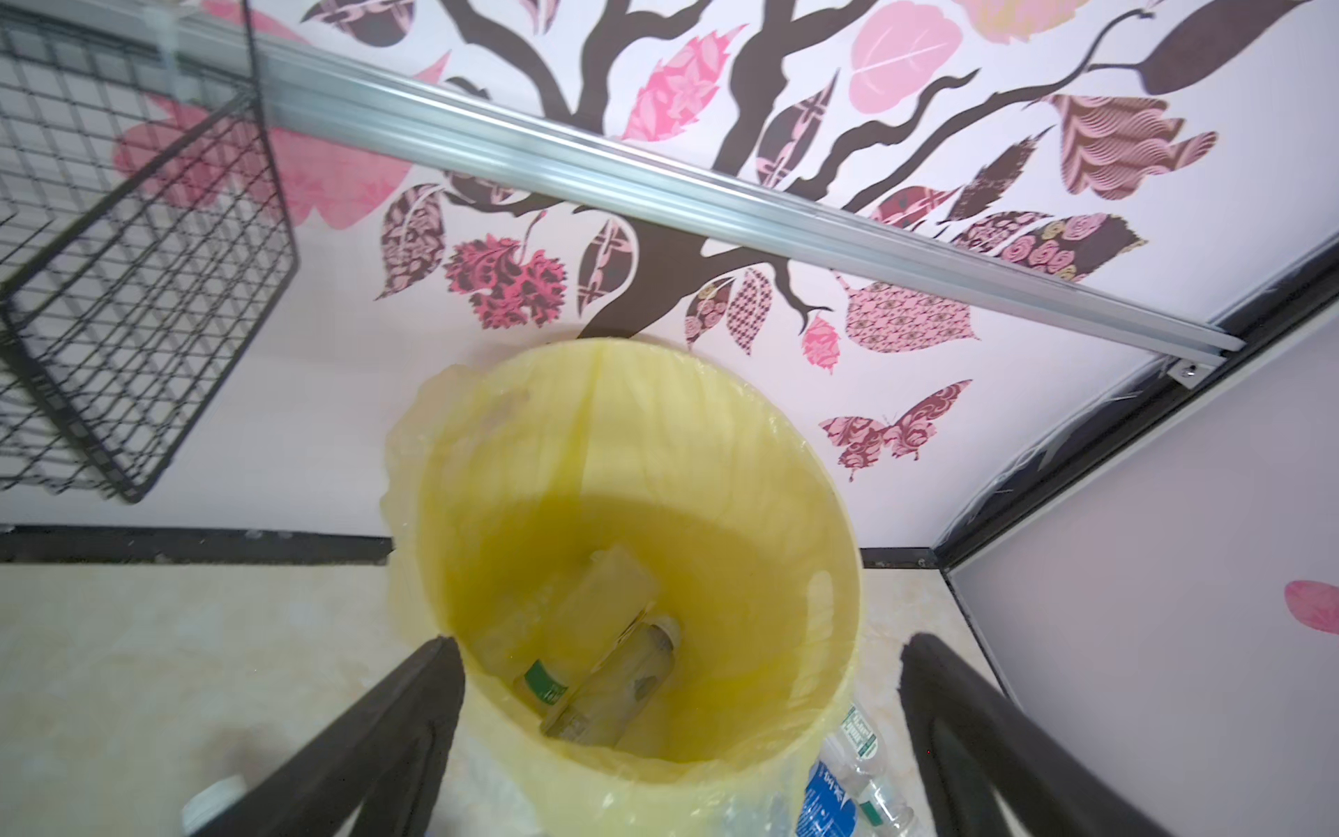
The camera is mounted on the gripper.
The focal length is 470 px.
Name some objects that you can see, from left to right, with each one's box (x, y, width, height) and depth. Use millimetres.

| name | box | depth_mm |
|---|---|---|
| metal rail | [5, 0, 1239, 368] | 217 |
| clear plastic bottle | [513, 547, 146, 170] | 466 |
| clear plastic bottle | [541, 616, 140, 131] | 425 |
| clear plastic bottle | [820, 702, 101, 135] | 450 |

